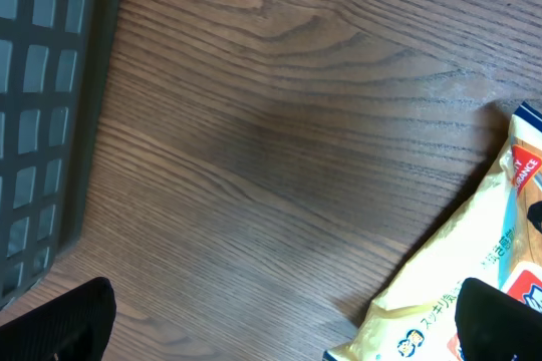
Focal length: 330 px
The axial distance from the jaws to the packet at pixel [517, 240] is 8.7 cm.
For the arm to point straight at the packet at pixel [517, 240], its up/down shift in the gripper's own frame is 4.4 cm down.
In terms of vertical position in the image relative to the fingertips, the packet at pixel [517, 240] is further up.
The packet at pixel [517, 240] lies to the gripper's right.
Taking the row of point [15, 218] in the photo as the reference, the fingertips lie below it.
